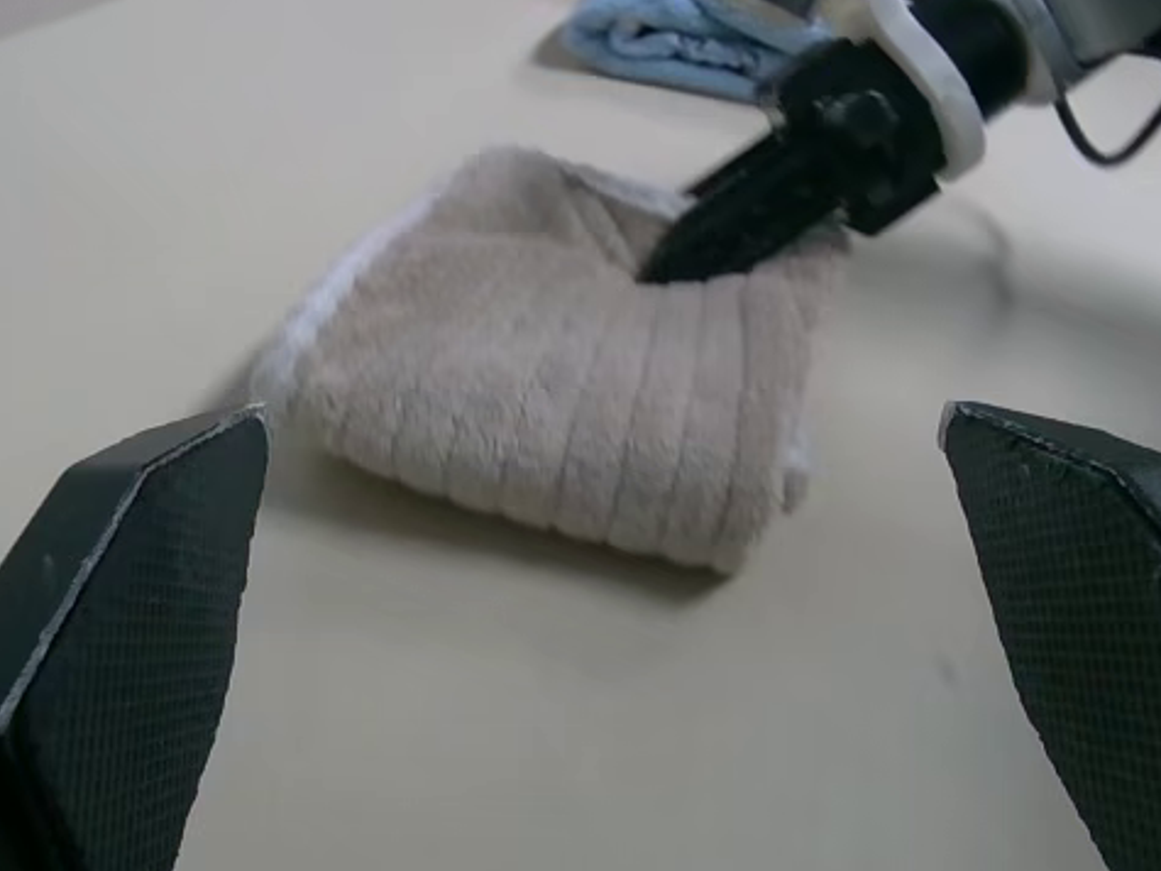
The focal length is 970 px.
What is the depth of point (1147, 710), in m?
0.069
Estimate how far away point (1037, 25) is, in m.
0.291
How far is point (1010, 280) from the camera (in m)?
0.358
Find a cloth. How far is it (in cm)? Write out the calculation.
Pixel: (543, 363)
Edge pixels: (321, 284), (806, 410)
Apparent span = sqrt((806 - 321)^2 + (410 - 284)^2) = 501 px
Physical span: about 12.4 cm
Distance from the camera = focal length * physical span / apparent span = 970 * 12.4 / 501 = 24.0 cm
